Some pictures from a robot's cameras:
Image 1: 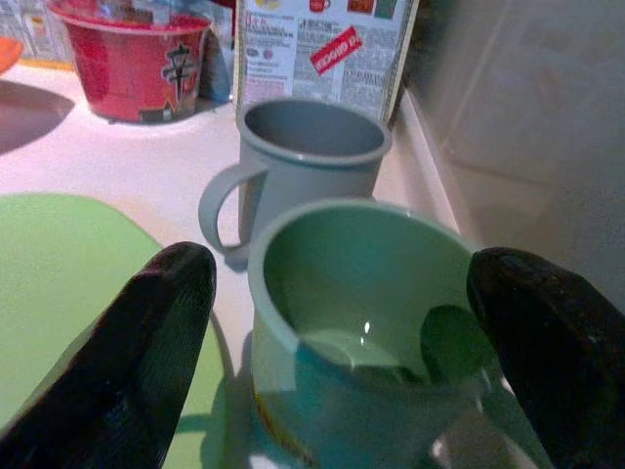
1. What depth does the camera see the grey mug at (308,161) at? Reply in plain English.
Its depth is about 18.0 centimetres.
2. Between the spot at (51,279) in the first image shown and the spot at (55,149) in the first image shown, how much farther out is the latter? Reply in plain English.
Around 10.9 centimetres deeper.
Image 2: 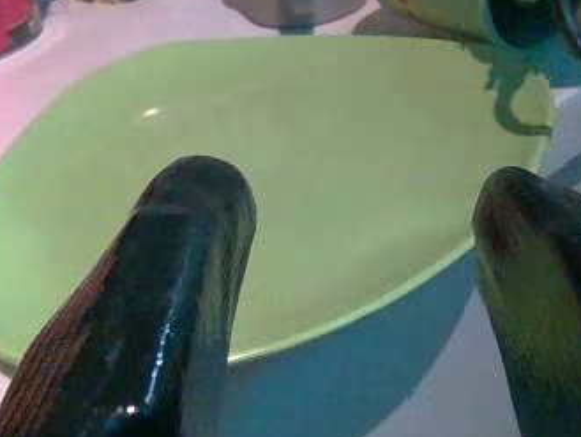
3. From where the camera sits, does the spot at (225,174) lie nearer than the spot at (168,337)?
No
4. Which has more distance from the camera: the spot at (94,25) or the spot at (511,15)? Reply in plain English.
The spot at (94,25), I'd say.
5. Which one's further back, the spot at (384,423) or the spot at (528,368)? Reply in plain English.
I'd go with the spot at (384,423).
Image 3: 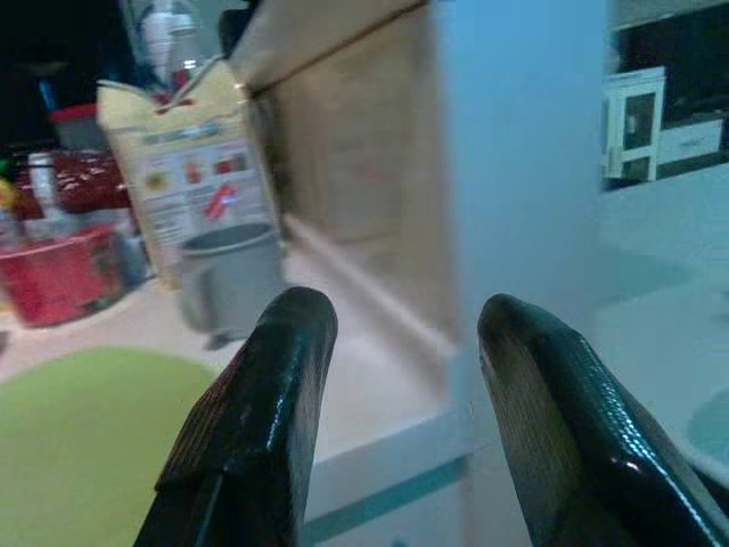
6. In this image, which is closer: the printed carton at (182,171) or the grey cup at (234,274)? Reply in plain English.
The closer one is the grey cup.
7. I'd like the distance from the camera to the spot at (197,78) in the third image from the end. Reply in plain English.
Somewhere near 37.0 centimetres.
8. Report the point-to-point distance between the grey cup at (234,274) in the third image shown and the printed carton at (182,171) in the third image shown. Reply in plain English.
It's about 19.7 centimetres.
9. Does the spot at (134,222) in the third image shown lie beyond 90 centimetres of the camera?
No
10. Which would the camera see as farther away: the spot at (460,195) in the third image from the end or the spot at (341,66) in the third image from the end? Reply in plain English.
The spot at (341,66) in the third image from the end, it's more distant.
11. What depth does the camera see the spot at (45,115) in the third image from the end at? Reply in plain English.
The camera is 34.3 centimetres from the spot at (45,115) in the third image from the end.
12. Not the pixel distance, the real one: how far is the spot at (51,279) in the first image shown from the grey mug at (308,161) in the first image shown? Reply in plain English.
About 14.0 centimetres, straight-line.
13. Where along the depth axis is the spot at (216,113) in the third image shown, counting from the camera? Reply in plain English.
It's 50.8 centimetres away.
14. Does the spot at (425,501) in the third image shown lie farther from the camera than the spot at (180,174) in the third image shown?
No
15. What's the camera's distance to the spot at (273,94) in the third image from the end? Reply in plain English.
That's 34.3 centimetres.
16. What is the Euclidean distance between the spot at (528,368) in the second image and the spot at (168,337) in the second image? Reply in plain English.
Looks like 4.4 centimetres.
